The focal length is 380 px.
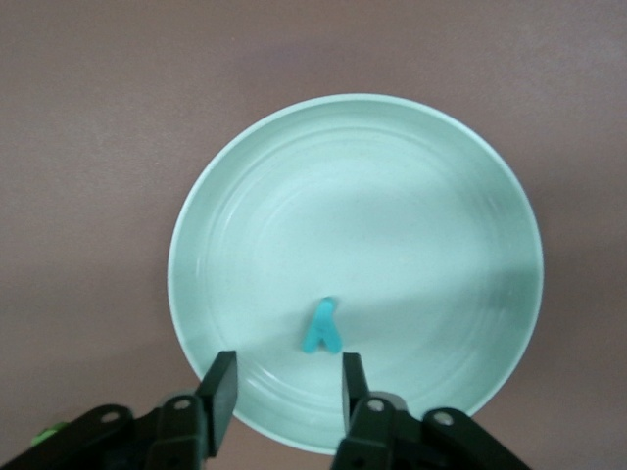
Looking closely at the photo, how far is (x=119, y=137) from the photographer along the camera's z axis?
21.4 cm

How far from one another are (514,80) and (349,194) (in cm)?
10.9

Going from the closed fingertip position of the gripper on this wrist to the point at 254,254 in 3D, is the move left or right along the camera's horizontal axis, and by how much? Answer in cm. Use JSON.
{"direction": "left", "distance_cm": 2.4}

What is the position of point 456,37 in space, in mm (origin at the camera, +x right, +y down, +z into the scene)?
(75, -107, 202)

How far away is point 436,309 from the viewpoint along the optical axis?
222mm

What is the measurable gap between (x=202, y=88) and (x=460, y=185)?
150 millimetres

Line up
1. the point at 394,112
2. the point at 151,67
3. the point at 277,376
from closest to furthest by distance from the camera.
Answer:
the point at 394,112, the point at 151,67, the point at 277,376

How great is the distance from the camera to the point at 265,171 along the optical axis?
0.20 meters

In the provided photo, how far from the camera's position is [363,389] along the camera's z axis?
0.422 ft

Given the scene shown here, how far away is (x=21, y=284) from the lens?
0.753 ft

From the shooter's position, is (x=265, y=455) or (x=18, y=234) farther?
(x=265, y=455)

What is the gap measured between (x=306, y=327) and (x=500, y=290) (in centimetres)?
11.2

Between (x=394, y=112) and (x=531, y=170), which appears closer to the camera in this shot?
(x=394, y=112)

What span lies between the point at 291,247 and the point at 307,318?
0.04 metres

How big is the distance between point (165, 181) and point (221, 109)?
0.05m

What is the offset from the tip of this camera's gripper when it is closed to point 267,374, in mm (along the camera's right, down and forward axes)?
(-18, 23, 64)

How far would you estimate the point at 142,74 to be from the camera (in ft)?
0.68

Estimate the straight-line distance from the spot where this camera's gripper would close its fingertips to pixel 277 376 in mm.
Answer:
70

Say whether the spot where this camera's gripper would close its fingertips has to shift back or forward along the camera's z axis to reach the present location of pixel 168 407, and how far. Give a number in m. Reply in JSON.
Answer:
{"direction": "back", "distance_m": 0.050}

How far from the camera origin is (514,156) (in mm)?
212

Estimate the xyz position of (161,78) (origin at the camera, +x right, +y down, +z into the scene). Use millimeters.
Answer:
(-86, -87, 208)

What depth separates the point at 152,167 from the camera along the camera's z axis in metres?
0.22

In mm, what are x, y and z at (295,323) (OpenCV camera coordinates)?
(-12, 51, 224)

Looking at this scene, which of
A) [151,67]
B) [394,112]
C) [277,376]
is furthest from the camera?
[277,376]

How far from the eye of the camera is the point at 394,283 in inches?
8.63

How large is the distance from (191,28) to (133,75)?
0.135 feet
